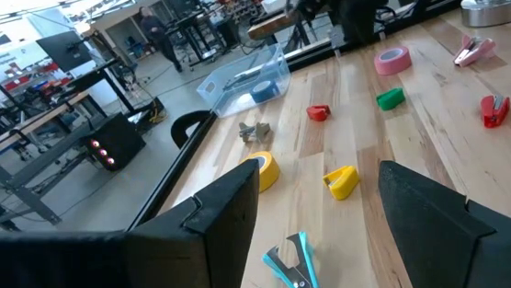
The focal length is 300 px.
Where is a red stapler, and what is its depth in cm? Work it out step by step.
Location: (493, 102)
Opposite edges: (482, 111), (508, 111)
Apparent size = 508 - 482 = 26 px
Actual size ≈ 2.7 cm
Depth = focal length * actual size / apparent size = 300 * 2.7 / 26 = 31.2 cm
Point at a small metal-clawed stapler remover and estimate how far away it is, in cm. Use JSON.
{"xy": [298, 277], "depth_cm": 25.2}
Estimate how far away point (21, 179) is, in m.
2.720
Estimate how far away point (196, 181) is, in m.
0.495
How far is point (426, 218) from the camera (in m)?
0.077
